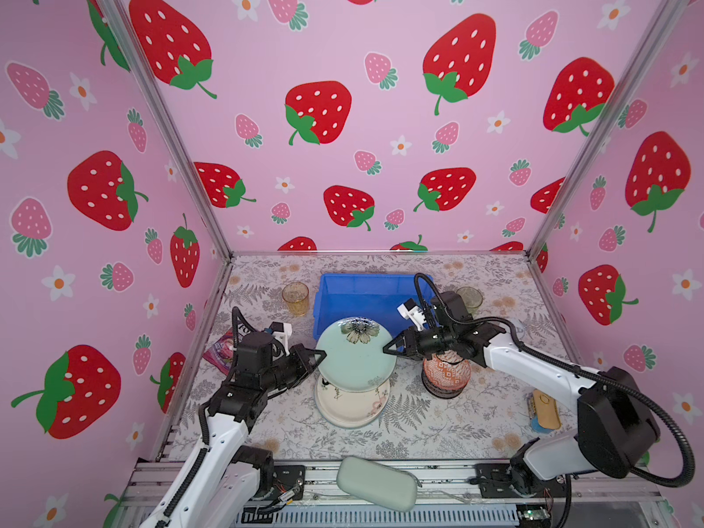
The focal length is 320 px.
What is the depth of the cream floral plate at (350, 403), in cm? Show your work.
True size ≈ 19.4 cm
Endpoints: (314, 400), (387, 406)
Size in the image = √((387 − 314)² + (406 − 400)²) = 73 px
Depth = focal length × true size / size in the image = 320 × 19.4 / 73 = 85.0 cm
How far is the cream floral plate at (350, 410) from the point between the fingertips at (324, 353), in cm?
18.1
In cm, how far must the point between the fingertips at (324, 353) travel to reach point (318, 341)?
3.4
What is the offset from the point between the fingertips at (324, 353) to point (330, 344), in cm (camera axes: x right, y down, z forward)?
1.2, -1.8, 2.8
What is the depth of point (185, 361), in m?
1.000
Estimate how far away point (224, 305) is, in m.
1.097
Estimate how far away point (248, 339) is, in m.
0.617
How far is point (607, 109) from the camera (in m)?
0.859
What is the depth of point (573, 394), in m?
0.469
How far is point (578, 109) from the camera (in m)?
0.874
